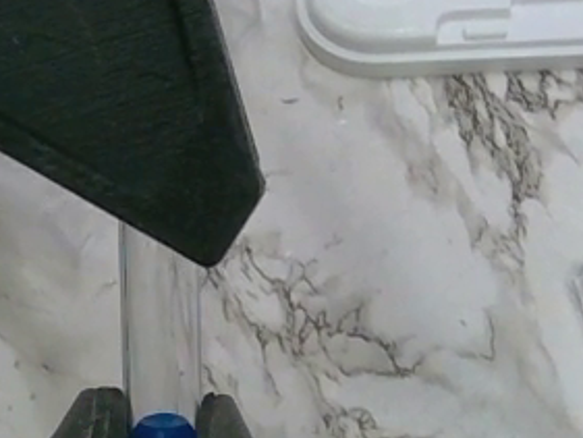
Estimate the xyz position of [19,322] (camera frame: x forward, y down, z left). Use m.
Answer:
(0.331, 0.039, 0.103)

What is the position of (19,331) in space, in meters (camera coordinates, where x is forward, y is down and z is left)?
(0.329, 0.042, 0.103)

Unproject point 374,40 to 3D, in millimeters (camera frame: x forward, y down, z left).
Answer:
(354, -67, -30)

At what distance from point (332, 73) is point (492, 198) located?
0.269 feet

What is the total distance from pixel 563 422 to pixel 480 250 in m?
0.07

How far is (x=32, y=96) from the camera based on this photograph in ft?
0.35

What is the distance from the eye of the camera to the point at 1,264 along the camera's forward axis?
0.34 meters

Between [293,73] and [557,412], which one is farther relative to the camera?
[293,73]

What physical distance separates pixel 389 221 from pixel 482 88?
2.59 inches

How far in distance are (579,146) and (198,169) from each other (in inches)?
10.00

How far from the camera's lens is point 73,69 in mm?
109

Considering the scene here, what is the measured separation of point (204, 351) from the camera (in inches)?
12.51

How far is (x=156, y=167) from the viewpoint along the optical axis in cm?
11.3

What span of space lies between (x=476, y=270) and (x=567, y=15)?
0.342ft

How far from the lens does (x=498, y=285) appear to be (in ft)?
1.04

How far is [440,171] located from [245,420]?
0.12 metres

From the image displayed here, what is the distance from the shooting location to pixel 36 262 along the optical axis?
34.2 cm

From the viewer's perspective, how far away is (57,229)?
348mm

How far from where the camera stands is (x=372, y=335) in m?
0.31
